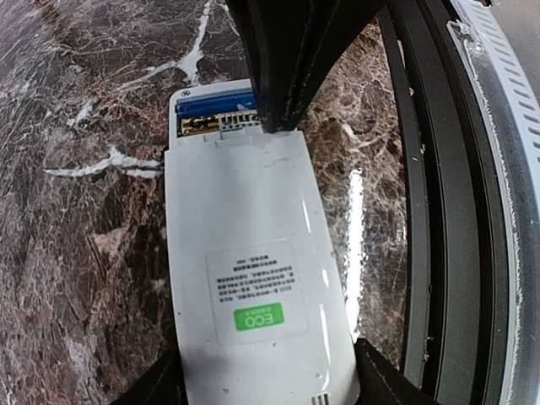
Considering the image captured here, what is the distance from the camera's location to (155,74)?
5.60 inches

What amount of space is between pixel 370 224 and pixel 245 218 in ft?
0.17

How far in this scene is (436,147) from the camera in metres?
0.12

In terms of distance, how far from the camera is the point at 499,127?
125mm

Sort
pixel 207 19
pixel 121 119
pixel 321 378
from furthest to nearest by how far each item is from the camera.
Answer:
pixel 207 19
pixel 121 119
pixel 321 378

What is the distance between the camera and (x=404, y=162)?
121 mm

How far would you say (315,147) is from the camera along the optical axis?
0.407 feet

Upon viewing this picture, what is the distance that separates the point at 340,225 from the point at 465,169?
0.246 feet

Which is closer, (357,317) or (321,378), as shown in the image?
(321,378)

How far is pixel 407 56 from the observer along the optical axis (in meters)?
0.15

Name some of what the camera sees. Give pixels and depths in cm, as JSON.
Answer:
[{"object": "blue battery", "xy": [215, 107], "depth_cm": 11.6}]

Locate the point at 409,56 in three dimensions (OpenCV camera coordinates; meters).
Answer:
(0.090, -0.090, 0.147)

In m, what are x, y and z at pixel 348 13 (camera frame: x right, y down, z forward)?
(0.022, -0.049, 0.062)

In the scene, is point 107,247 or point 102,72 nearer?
point 107,247

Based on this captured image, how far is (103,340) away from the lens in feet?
0.32

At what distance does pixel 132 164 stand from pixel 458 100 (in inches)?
7.07

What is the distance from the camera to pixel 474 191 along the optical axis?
0.383ft

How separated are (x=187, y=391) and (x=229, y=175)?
0.07 meters
